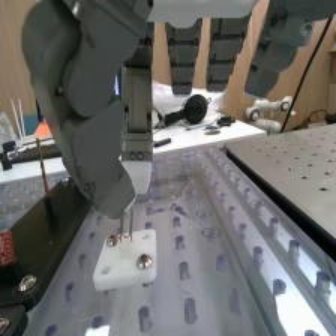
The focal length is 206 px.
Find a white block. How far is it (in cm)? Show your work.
Pixel: (125, 276)
Edge pixels: (97, 265), (156, 255)
Size in pixels = sqrt((156 - 97)^2 + (265 - 255)^2) = 60 px
True size: about 3.9 cm
Distance from the camera = focal length * true size / size in pixels = 206 * 3.9 / 60 = 13.4 cm
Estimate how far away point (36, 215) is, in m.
0.210
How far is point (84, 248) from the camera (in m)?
0.164
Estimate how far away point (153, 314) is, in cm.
10.8
